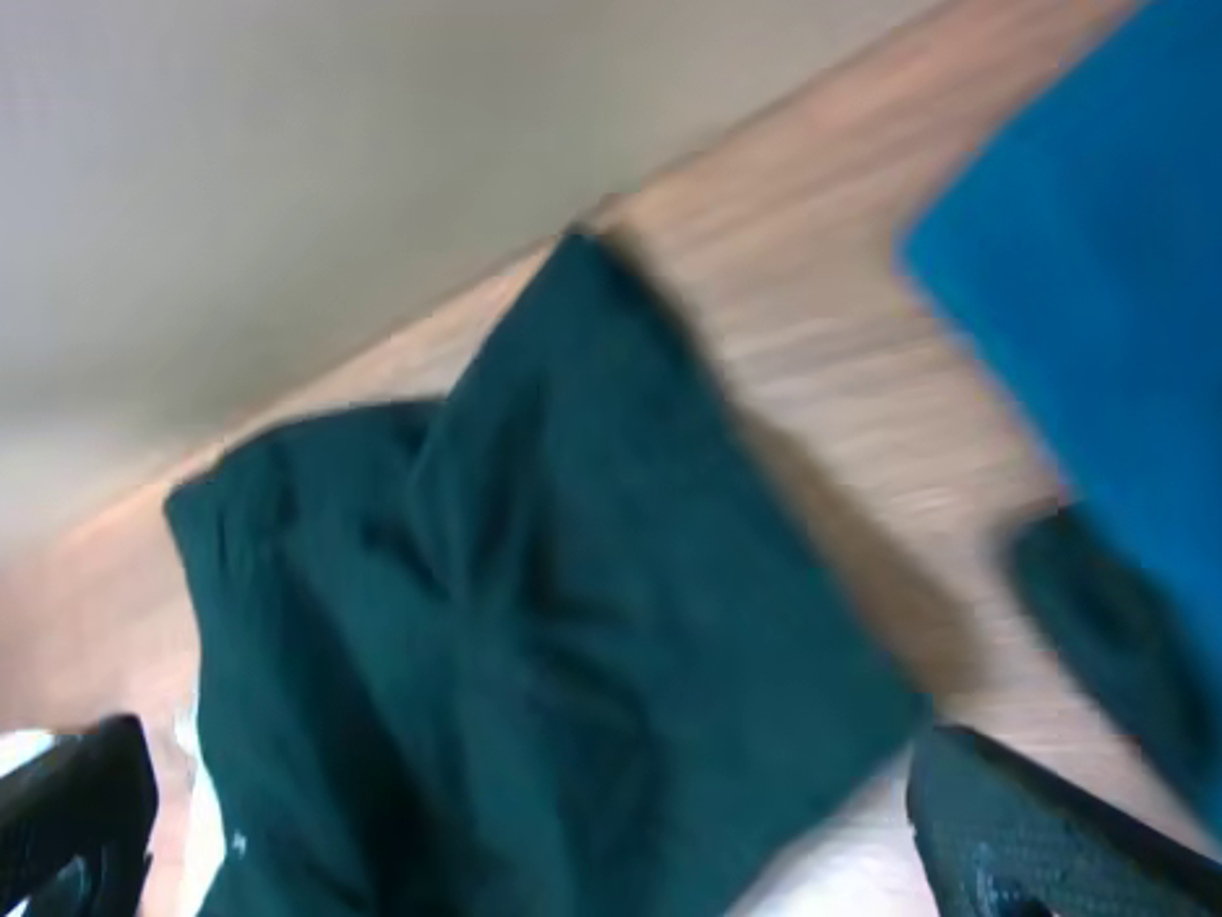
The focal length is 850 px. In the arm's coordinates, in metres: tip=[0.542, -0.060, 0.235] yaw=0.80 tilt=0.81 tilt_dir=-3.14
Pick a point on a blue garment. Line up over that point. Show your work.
Blue garment: pixel (1150, 248)
Going straight down, the gripper lands at: (966, 623)
Offset right in the image ≈ 0.060 m
Offset up in the image ≈ 0.112 m
Image right, in the arm's axes = (cos(yaw), sin(yaw)) = (cos(0.80), sin(0.80)) = (0.697, 0.717)
Image up, in the arm's axes = (-sin(yaw), cos(yaw)) = (-0.717, 0.697)
Move = offset right · image right + offset up · image up = 0.060 · (0.697, 0.717) + 0.112 · (-0.717, 0.697) = (-0.038, 0.121) m
Target = tip + move = (0.542, -0.060) + (-0.038, 0.121) = (0.504, 0.061) m
Distance to move = √((-0.038)² + 0.121²) = 0.127 m
Lined up before moving (within 0.02 m)? 0.127 ≥ 0.02, so no
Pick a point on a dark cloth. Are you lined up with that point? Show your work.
Dark cloth: pixel (553, 696)
Going straight down, the gripper lands at: (966, 623)
Offset right in the image ≈ -0.167 m
Offset up in the image ≈ -0.041 m
Image right, in the arm's axes = (cos(yaw), sin(yaw)) = (cos(0.80), sin(0.80)) = (0.697, 0.717)
Image up, in the arm's axes = (-sin(yaw), cos(yaw)) = (-0.717, 0.697)
Move = offset right · image right + offset up · image up = -0.167 · (0.697, 0.717) + (-0.041) · (-0.717, 0.697) = (-0.087, -0.148) m
Target = tip + move = (0.542, -0.060) + (-0.087, -0.148) = (0.455, -0.208) m
Distance to move = √((-0.087)² + (-0.148)²) = 0.172 m
Lined up (within 0.02 m)? 0.172 ≥ 0.02, so no
